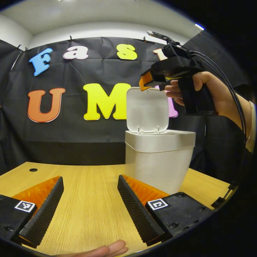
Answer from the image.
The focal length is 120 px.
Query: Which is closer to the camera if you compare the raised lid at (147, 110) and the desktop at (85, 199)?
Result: The desktop.
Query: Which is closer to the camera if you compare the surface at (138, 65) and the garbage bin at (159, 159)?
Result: The garbage bin at (159, 159).
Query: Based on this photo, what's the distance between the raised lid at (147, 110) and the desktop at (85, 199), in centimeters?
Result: ~45.2 centimeters.
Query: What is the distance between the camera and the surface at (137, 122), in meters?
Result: ~0.455 meters.
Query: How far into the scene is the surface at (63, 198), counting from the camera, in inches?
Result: ~11.0 inches.
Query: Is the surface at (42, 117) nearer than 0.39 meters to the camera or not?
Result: No.
